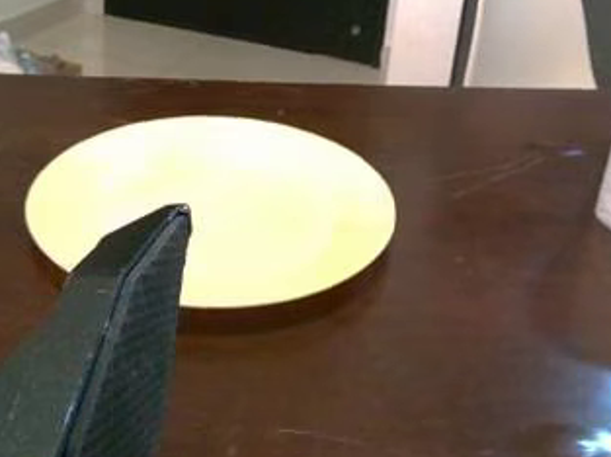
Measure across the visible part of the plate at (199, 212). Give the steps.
Actual span ~ 21.0 cm
Opposite edges: (26, 212), (395, 212)
Span in pixels = 395 - 26 = 369 px
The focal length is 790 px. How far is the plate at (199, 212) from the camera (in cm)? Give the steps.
Depth = focal length * actual span / span in pixels = 790 * 21.0 / 369 = 45.0 cm
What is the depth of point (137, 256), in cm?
8.8
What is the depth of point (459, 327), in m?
0.405
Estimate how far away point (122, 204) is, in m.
0.475
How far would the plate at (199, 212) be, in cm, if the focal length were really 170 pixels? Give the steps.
Depth = focal length * actual span / span in pixels = 170 * 21.0 / 369 = 9.7 cm
